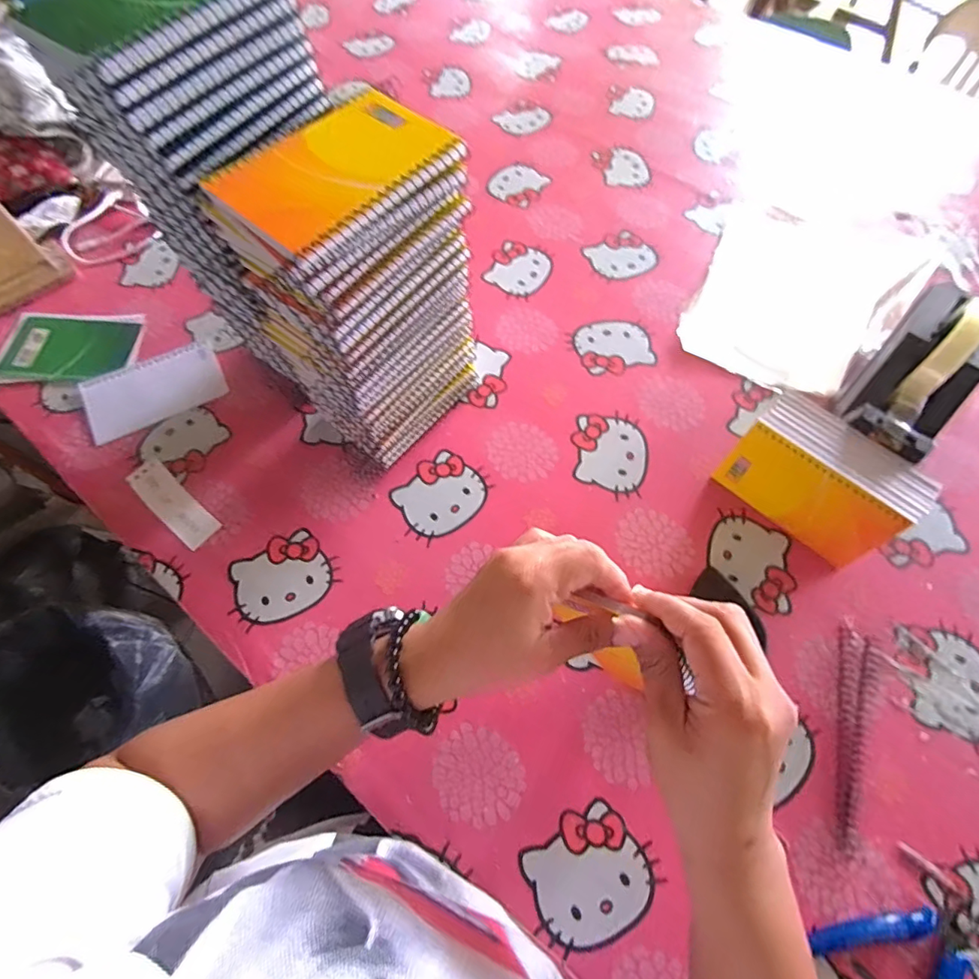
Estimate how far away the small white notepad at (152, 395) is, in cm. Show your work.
Endpoints: (85, 417), (221, 369)
Real size ≈ 14.6 cm
Apparent size = √((221 − 85)² + (417 − 369)²) = 144 px
Focal length ≈ 510 px
Distance = focal length × real size ÷ apparent size = 510 × 14.6 ÷ 144 = 51.7 cm
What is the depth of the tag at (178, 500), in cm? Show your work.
Endpoints: (137, 467), (208, 540)
Real size ≈ 9.3 cm
Apparent size = √((208 − 137)² + (540 − 467)²) = 102 px
Distance = focal length × real size ÷ apparent size = 510 × 9.3 ÷ 102 = 46.5 cm
